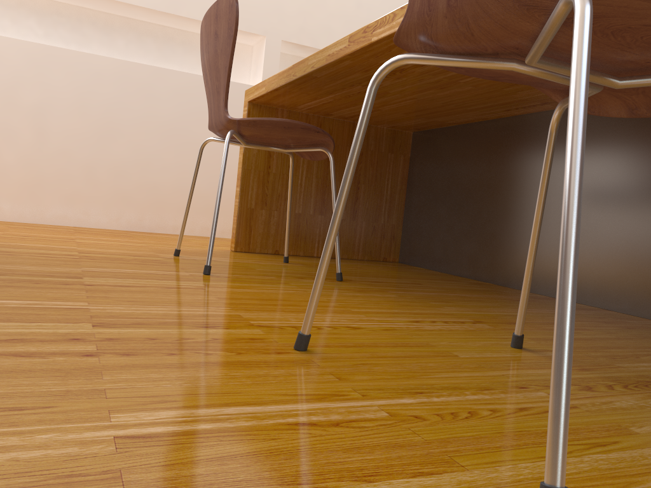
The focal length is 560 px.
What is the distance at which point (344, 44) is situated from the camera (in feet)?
4.46

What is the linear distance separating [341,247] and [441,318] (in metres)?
1.24

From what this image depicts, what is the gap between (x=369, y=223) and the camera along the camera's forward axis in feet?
7.66

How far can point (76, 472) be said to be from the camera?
1.15 ft

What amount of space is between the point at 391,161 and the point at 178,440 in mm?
2038

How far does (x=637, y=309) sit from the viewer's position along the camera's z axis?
4.61 ft

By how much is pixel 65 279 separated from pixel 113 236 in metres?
1.22

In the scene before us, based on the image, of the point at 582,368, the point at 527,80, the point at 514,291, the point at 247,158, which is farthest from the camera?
the point at 247,158

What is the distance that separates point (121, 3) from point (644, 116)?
2536 mm

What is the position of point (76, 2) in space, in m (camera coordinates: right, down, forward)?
(-1.18, -1.14, 2.66)

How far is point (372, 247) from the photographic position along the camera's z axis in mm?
2349

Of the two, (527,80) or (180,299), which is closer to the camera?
(527,80)

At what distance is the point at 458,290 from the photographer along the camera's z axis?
1.59m

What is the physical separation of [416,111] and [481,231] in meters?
0.47

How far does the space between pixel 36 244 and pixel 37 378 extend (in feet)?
4.20

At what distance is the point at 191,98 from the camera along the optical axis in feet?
9.07

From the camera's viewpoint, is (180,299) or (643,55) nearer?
(643,55)

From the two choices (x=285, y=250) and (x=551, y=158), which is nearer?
(x=551, y=158)

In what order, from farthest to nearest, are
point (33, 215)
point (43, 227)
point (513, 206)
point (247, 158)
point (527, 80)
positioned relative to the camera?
point (33, 215) > point (43, 227) > point (247, 158) > point (513, 206) > point (527, 80)

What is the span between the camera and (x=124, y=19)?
2.81m

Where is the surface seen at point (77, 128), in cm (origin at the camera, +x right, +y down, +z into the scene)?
(-113, -53, 257)

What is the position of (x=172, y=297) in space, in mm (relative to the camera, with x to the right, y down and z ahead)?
(-273, 95, 1006)

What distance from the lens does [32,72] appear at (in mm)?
2472
